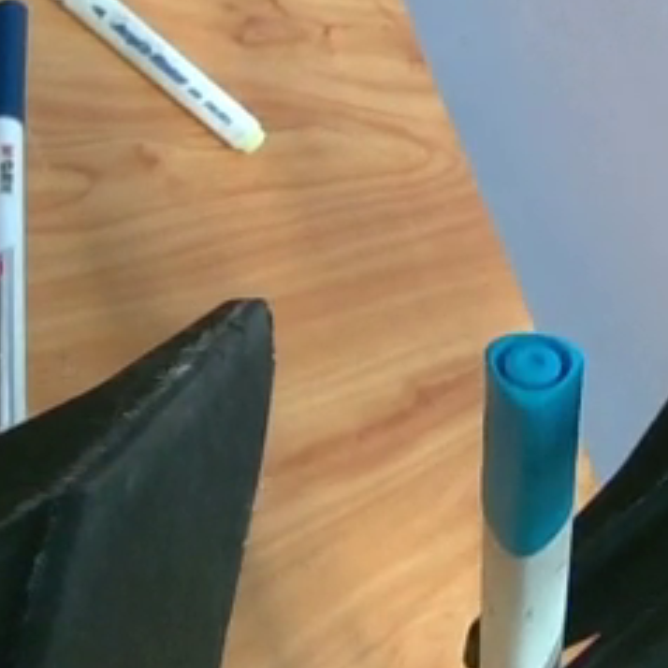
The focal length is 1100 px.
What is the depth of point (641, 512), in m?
0.180
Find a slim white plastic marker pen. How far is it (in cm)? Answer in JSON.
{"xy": [529, 371], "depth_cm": 13.4}
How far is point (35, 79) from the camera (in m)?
0.328
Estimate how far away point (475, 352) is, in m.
0.522
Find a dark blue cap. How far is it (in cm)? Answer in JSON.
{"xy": [1, 26], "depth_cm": 30.8}
